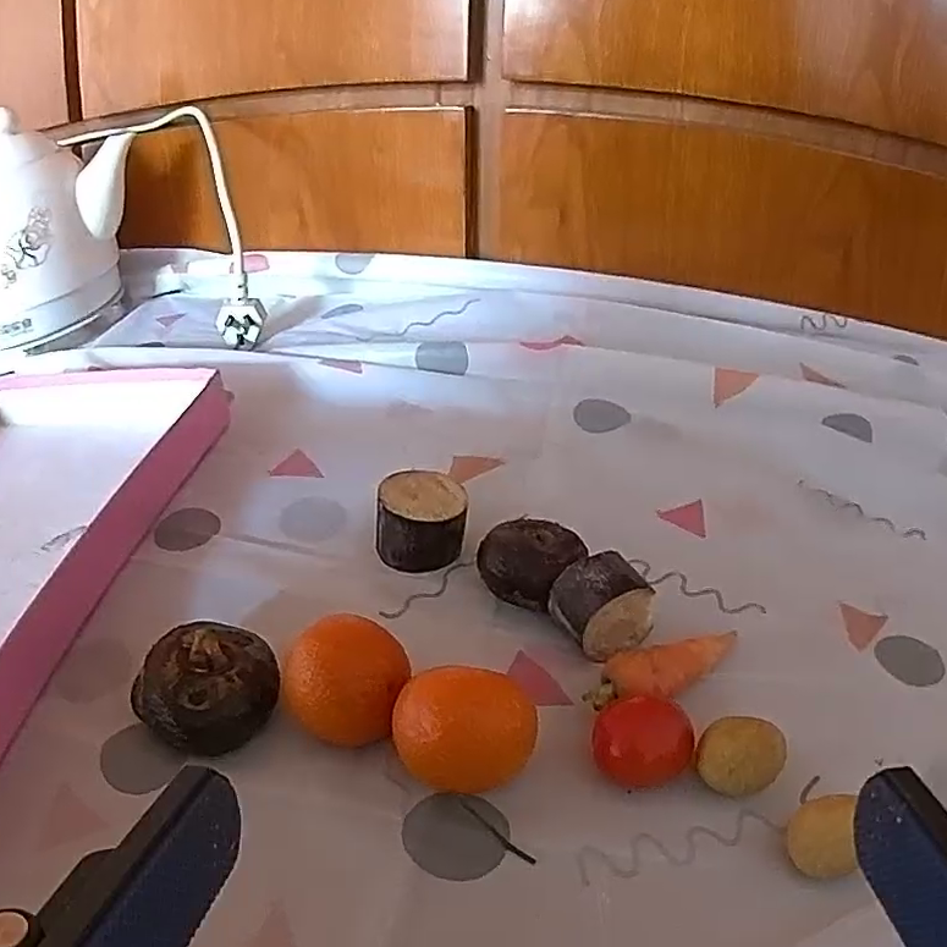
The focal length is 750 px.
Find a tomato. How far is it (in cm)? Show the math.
Location: (645, 741)
Edges: (592, 742), (694, 742)
Apparent span = 694 - 592 = 102 px
Actual span ≈ 3.0 cm
Depth = focal length * actual span / apparent span = 750 * 3.0 / 102 = 22.1 cm
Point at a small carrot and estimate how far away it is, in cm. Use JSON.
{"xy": [653, 669], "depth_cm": 23.6}
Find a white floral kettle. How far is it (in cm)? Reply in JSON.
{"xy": [27, 255], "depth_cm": 40.9}
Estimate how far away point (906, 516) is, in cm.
34.1
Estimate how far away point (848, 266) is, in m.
0.47
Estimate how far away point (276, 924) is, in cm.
17.0
